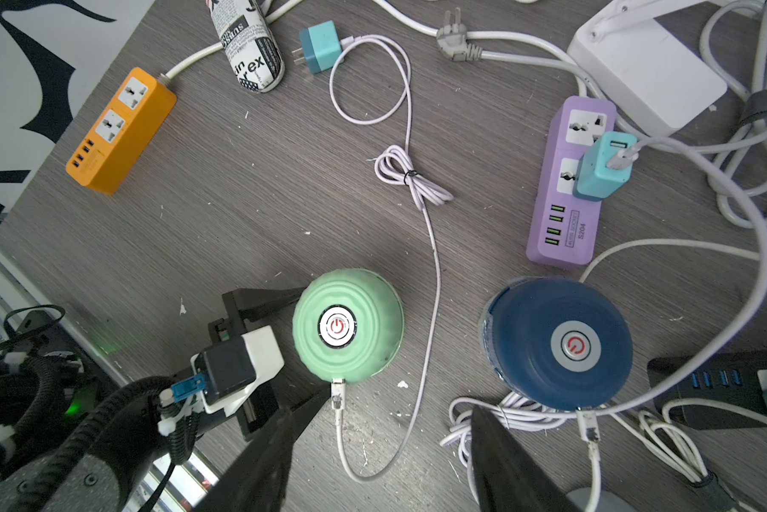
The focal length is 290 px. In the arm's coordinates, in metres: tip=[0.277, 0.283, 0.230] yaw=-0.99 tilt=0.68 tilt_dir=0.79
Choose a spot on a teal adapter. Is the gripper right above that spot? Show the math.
Teal adapter: pixel (599, 180)
Where the gripper would land: (421, 353)
Offset right in the picture ≈ 0.152 m
Offset up in the picture ≈ 0.139 m
Picture right, in the arm's axes = (cos(yaw), sin(yaw)) = (cos(-0.99), sin(-0.99)) = (0.549, -0.836)
Picture up, in the arm's axes = (-sin(yaw), cos(yaw)) = (0.836, 0.549)
Move = offset right × picture right + offset up × picture up = 0.152 × (0.549, -0.836) + 0.139 × (0.836, 0.549) = (0.200, -0.051) m
Goal = tip + move = (0.277, 0.283) + (0.200, -0.051) = (0.477, 0.232) m
Distance to move = √(0.200² + (-0.051)²) = 0.206 m
Lined up (within 0.02 m)? 0.206 ≥ 0.02, so no
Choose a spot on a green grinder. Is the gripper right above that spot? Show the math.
Green grinder: pixel (349, 317)
Where the gripper would land: (421, 353)
Offset right in the picture ≈ -0.047 m
Offset up in the picture ≈ 0.033 m
Picture right, in the arm's axes = (cos(yaw), sin(yaw)) = (cos(-0.99), sin(-0.99)) = (0.549, -0.836)
Picture up, in the arm's axes = (-sin(yaw), cos(yaw)) = (0.836, 0.549)
Move = offset right × picture right + offset up × picture up = -0.047 × (0.549, -0.836) + 0.033 × (0.836, 0.549) = (0.002, 0.057) m
Goal = tip + move = (0.277, 0.283) + (0.002, 0.057) = (0.279, 0.340) m
Distance to move = √(0.002² + 0.057²) = 0.057 m
Lined up (within 0.02 m)? 0.057 ≥ 0.02, so no
